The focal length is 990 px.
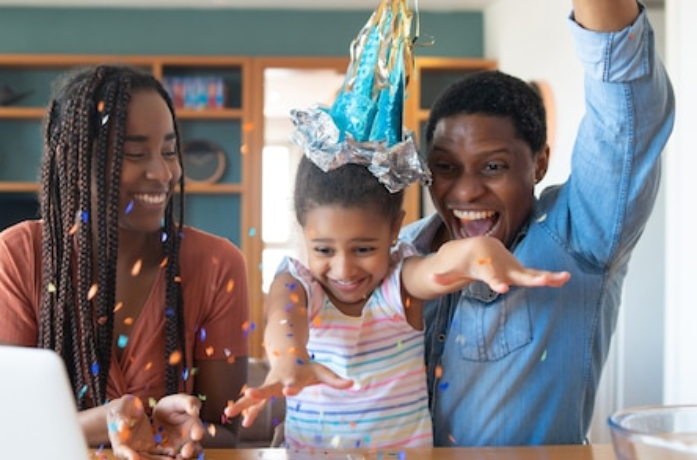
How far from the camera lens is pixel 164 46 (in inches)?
297

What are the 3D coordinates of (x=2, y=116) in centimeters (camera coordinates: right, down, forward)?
(-256, -84, 741)

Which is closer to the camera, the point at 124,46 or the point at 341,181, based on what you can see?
the point at 341,181

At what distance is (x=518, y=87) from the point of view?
78.7 inches

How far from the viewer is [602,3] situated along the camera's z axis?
1.57m

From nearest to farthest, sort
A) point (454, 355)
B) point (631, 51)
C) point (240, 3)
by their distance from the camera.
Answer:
point (631, 51), point (454, 355), point (240, 3)

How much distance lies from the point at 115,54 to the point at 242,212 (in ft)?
5.09

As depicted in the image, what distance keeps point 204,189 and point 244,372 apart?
524 cm

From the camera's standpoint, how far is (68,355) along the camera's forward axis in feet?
6.52

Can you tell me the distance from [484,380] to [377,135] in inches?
19.6

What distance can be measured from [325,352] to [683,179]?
2.77m

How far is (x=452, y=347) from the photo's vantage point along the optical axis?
6.22 ft

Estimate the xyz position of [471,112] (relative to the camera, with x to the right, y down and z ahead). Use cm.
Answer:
(24, -23, 194)

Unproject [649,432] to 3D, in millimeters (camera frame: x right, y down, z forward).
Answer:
(347, 234, 1139)

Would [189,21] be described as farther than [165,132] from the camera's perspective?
Yes

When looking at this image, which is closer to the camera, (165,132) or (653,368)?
(165,132)

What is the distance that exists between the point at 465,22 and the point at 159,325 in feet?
19.7

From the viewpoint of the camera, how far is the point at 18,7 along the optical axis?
24.6ft

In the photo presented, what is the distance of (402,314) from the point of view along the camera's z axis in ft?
6.09

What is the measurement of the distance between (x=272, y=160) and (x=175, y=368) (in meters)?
5.42

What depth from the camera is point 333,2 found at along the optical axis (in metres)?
7.30

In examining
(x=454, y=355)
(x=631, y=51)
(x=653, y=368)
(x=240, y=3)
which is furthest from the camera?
(x=240, y=3)

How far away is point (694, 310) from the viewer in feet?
13.5
